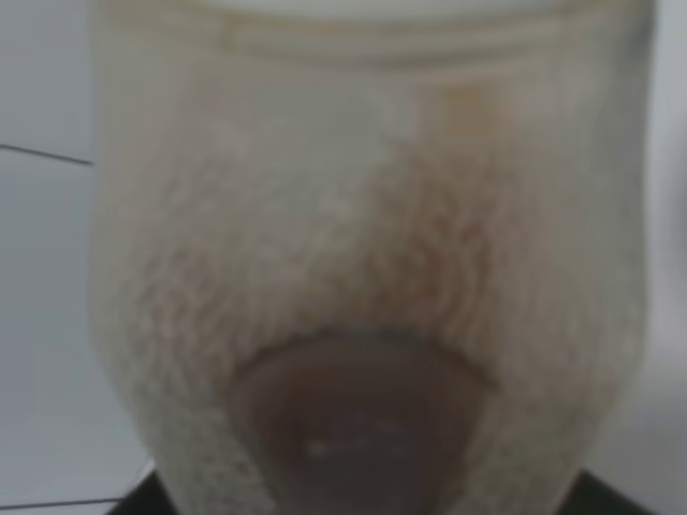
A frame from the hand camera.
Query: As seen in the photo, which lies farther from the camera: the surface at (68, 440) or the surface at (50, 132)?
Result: the surface at (68, 440)
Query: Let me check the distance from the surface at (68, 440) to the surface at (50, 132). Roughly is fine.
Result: about 29cm
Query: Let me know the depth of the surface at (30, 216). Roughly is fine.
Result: about 37cm
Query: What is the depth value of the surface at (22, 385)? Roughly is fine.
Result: about 47cm
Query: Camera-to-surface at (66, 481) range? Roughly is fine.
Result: about 57cm
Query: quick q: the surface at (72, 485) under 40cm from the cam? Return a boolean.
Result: false
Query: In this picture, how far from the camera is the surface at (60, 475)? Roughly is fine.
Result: about 56cm
